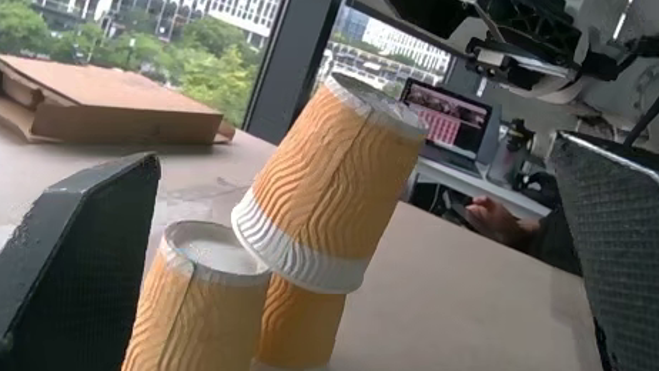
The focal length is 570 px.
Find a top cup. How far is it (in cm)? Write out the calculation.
Pixel: (333, 186)
Edge pixels: (273, 155), (390, 214)
Span in the image = √((390 - 273)² + (214 - 155)²) = 131 px
Physical span ≈ 6.5 cm
Distance from the camera = focal length · physical span / span in the image = 570 · 6.5 / 131 = 28.3 cm
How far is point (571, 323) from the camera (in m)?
0.565
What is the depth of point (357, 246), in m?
0.280
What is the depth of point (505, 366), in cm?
43.0
